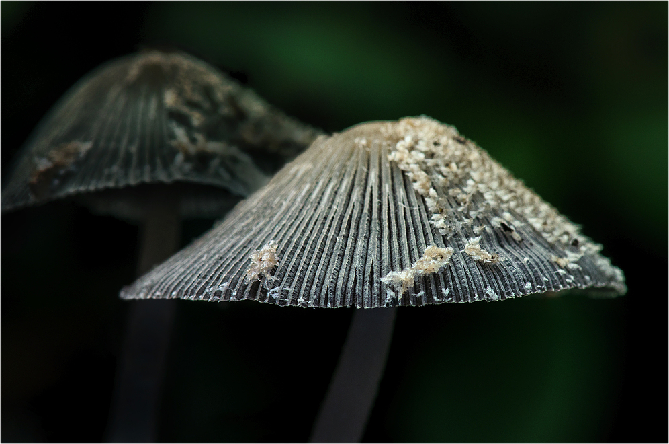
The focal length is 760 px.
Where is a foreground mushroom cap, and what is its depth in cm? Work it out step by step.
Position in the image: (387, 230)
Opposite edges: (121, 294), (600, 246)
Size in the image = sqrt((600 - 121)^2 + (294 - 246)^2) = 481 px
Real size: about 3.0 cm
Distance from the camera = focal length * real size / size in the image = 760 * 3.0 / 481 = 4.7 cm
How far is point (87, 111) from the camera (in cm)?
6.4
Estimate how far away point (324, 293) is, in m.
0.04
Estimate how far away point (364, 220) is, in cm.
4.6
